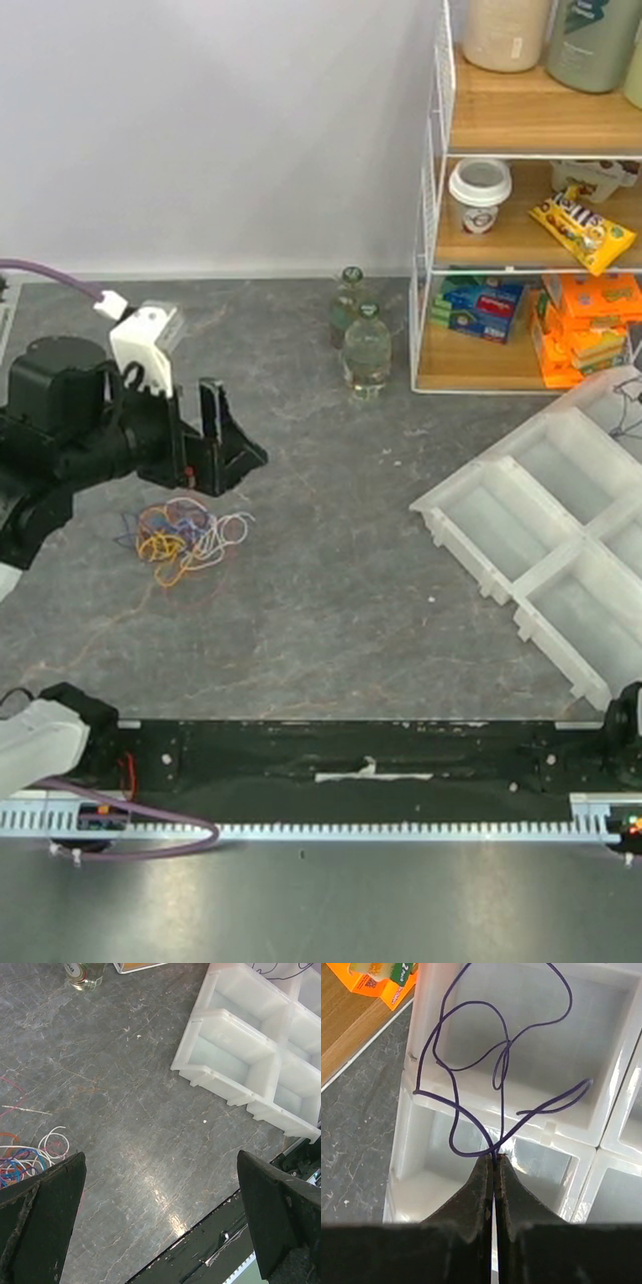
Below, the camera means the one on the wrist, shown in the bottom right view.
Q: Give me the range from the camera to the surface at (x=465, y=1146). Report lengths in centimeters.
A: Roughly 33.9 cm
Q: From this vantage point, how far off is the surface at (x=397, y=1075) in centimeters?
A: Roughly 34.7 cm
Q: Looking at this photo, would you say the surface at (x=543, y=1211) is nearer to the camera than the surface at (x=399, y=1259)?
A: No
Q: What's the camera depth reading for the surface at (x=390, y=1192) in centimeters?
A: Roughly 32.6 cm
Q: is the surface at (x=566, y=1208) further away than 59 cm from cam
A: No
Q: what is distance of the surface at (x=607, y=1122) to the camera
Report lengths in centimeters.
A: Roughly 21.6 cm
